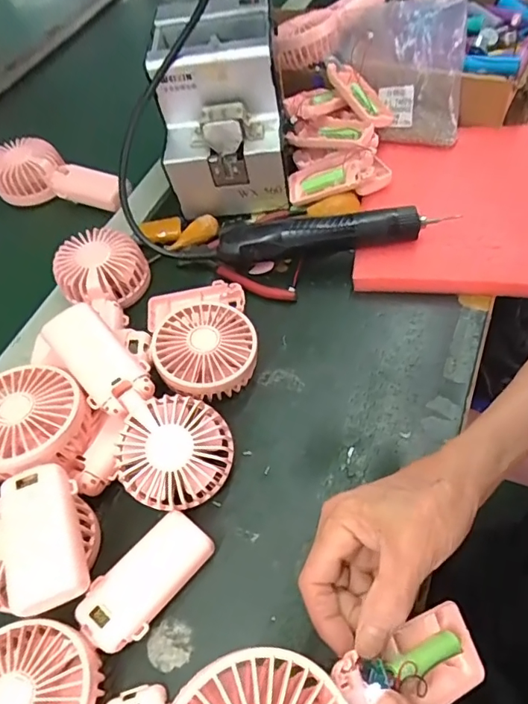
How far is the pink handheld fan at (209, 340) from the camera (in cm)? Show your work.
Endpoints: (212, 283), (211, 399)
True size ≈ 10.8 cm
Size in the image = √((212 − 211)² + (399 − 283)²) = 116 px
Focal length ≈ 480 px
Depth = focal length × true size / size in the image = 480 × 10.8 / 116 = 44.7 cm
